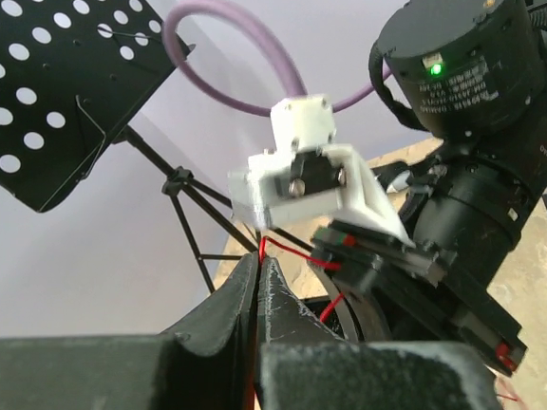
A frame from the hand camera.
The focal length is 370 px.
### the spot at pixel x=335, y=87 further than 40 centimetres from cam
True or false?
True

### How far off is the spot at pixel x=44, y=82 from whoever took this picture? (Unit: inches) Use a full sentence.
The spot at pixel x=44, y=82 appears at a camera distance of 19.8 inches.

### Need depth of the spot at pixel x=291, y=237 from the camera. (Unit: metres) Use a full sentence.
The spot at pixel x=291, y=237 lies at roughly 0.724 metres from the camera.

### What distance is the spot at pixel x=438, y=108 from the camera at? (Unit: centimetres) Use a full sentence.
From the lens, the spot at pixel x=438, y=108 is about 16.1 centimetres away.

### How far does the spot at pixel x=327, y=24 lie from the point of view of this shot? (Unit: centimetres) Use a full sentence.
The spot at pixel x=327, y=24 sits 69.0 centimetres from the camera.

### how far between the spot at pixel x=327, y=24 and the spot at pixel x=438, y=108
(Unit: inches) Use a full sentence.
The straight-line distance between the spot at pixel x=327, y=24 and the spot at pixel x=438, y=108 is 23.9 inches.

